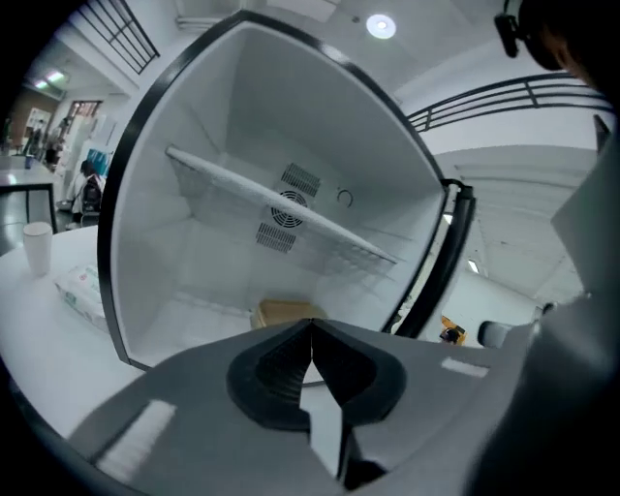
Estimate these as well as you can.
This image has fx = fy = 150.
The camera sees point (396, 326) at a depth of 22.0 cm.
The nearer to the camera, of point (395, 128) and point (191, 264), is point (395, 128).
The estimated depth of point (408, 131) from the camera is 13.4 cm.
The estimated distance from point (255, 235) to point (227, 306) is 17.1 cm.
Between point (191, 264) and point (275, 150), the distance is 30.3 cm.
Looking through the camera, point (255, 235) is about 30.8 cm away.
